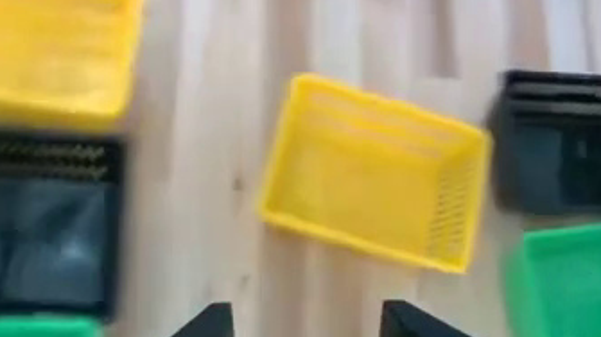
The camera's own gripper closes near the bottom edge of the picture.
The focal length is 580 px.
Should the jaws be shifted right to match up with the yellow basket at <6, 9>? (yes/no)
No

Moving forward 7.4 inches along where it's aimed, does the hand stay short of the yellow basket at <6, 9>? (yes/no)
Yes

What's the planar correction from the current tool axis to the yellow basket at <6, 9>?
Left 7.2 inches, up 2.4 inches

